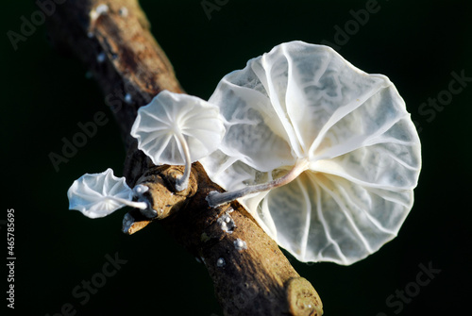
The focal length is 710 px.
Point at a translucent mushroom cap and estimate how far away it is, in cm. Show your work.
Pixel: (322, 141)
Edge pixels: (250, 60), (386, 241)
Apparent size = √((386 − 250)² + (241 − 60)²) = 226 px
Real size ≈ 2.0 cm
Depth = focal length × real size ÷ apparent size = 710 × 2.0 ÷ 226 = 6.3 cm
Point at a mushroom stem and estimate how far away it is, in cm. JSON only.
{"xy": [257, 188], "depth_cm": 6.1}
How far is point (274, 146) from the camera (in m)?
0.065
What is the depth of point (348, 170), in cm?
6.4
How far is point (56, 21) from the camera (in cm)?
8.1
